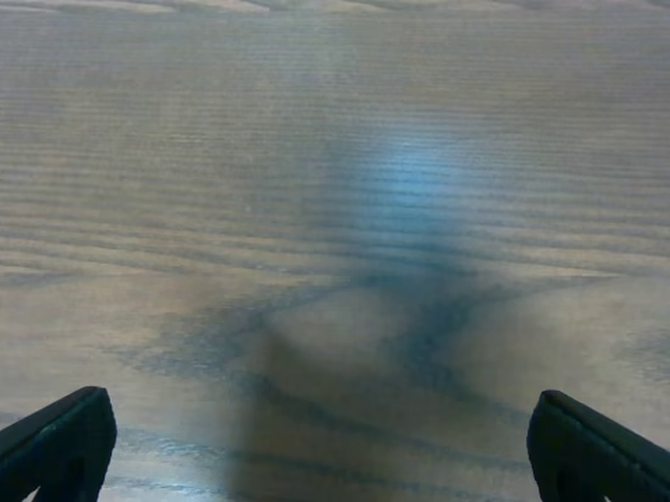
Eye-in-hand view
pixel (293, 207) depth value (meters)	0.223
farther from lens, pixel (306, 74) or pixel (577, 354)	pixel (306, 74)
camera depth of pixel (210, 267) (meters)	0.209
pixel (514, 445) minus pixel (546, 466) depth (meters)	0.090
